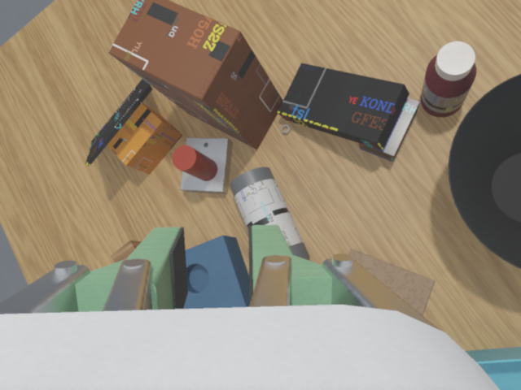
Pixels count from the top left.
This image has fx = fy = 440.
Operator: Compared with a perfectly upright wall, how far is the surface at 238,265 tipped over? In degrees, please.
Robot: 0 degrees.
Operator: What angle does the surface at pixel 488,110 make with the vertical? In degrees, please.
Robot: 26 degrees.
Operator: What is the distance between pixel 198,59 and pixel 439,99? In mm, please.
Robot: 228 millimeters.
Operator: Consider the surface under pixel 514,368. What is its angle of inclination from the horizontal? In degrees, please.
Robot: 0 degrees.
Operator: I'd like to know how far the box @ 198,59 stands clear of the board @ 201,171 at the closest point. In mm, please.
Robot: 5 millimeters.
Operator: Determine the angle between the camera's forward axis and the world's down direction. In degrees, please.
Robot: 18 degrees.
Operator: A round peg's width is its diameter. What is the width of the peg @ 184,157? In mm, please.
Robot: 27 millimeters.
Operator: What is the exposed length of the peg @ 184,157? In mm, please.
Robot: 60 millimeters.
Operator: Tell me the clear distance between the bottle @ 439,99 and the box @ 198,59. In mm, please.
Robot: 149 millimeters.
